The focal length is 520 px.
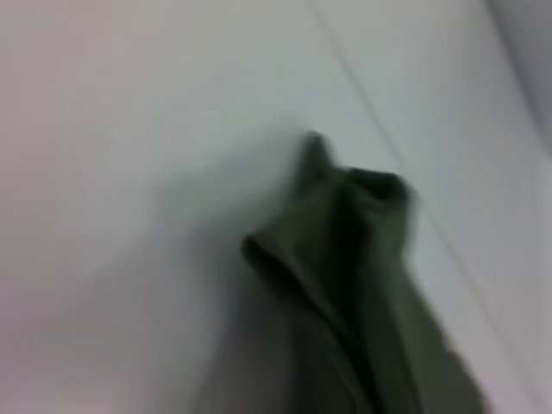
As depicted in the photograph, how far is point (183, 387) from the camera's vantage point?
7.99 inches

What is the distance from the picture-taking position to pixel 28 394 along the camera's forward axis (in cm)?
15.7

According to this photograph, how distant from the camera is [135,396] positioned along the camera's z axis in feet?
0.61

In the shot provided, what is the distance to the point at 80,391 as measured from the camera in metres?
0.17

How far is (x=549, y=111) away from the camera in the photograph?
0.80m

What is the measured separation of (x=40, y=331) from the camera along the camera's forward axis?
0.539ft
